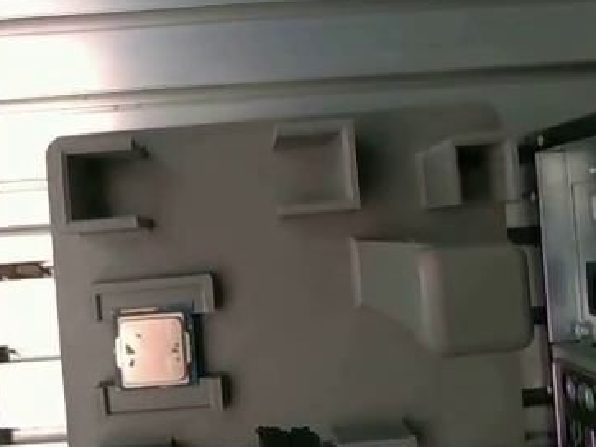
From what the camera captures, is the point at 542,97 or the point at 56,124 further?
the point at 542,97

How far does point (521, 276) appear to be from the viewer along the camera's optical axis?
0.178 m

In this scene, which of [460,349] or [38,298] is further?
[38,298]

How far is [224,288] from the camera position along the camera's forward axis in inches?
12.13

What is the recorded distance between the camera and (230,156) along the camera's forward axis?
308 millimetres

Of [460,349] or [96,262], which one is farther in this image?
[96,262]

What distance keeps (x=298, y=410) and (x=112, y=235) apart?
0.121 metres

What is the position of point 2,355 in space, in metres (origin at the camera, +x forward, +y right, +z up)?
(0.309, -0.145, -0.065)

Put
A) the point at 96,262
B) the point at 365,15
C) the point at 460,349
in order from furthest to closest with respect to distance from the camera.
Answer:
the point at 365,15
the point at 96,262
the point at 460,349

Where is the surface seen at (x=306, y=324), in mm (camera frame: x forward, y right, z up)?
(312, 3, -48)

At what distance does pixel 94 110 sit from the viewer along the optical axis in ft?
1.017

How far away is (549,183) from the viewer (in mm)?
321

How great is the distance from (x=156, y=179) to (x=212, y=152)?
3.0 cm

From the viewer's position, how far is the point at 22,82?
1.004ft

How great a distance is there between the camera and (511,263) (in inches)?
7.00

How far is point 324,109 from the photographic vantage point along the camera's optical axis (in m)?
0.321

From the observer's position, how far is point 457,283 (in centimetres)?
17.6

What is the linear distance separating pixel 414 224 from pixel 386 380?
0.076m

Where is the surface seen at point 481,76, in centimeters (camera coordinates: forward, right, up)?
(32.9, 9.1, 7.3)

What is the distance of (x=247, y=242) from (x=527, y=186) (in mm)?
141

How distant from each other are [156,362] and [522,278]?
175mm

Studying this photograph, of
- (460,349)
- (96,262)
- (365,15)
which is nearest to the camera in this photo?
(460,349)

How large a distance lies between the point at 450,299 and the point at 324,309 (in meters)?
0.141
